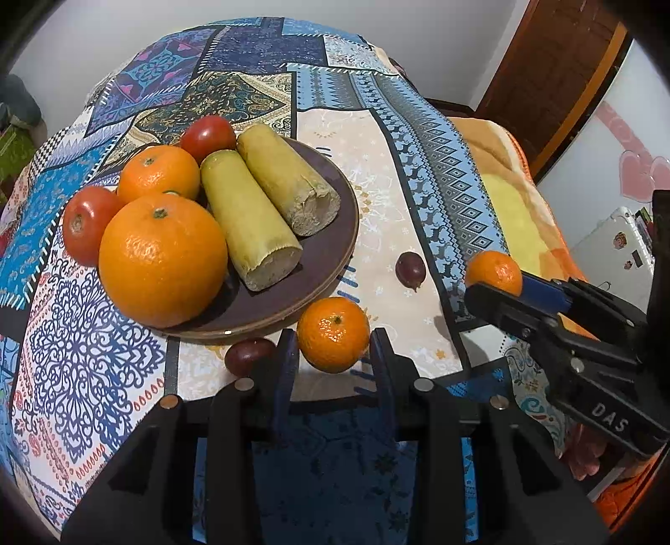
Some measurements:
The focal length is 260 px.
### the move from the patterned blue cloth at (397,127) to the brown plate at (347,234) in camera left/right, up/down, forward/back?
Left: 5.8 centimetres; down: 13.0 centimetres; back: 7.8 centimetres.

### To be at the patterned blue cloth at (397,127), must the small mandarin go farther from the camera or closer to it?
Farther.

### In this gripper camera view, is the small mandarin narrow enough to fit between fingers that open to 6.1 centimetres? (yes/no)
Yes.

### Compared with the brown plate at (347,234), is the small mandarin down or up in the picture?
Down.

